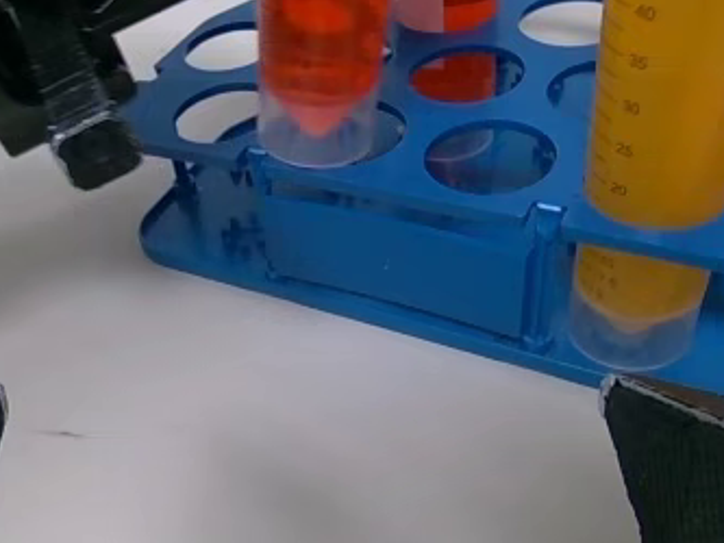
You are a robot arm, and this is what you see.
(1) Checking: how far is the spot at (383, 90) from my camera right now? Roughly is fine.
Solution: 9 inches
(2) Checking: how far is the spot at (307, 509) from my camera right now? Roughly is fine.
Solution: 7 inches
(3) Checking: how far is the spot at (357, 537) from my camera right now? Roughly is fine.
Solution: 7 inches
(4) Checking: how far is the spot at (518, 229) from my camera right now? Roughly is fine.
Solution: 7 inches
(5) Checking: how far is the spot at (53, 98) from my camera right now? Roughly is fine.
Solution: 5 inches
(6) Checking: how far is the spot at (501, 220) from my camera right now? Roughly is fine.
Solution: 7 inches
